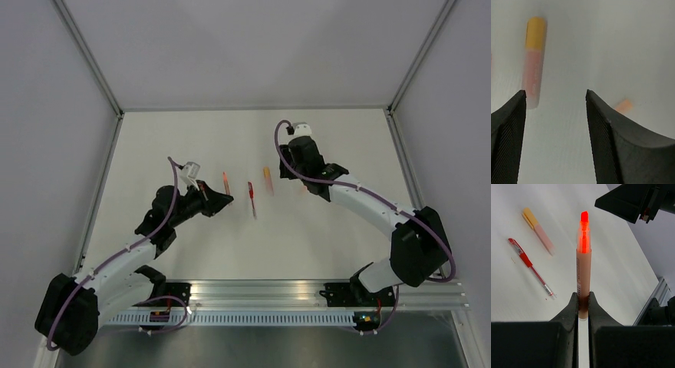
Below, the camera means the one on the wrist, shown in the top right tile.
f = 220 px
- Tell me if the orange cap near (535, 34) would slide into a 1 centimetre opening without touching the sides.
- nope
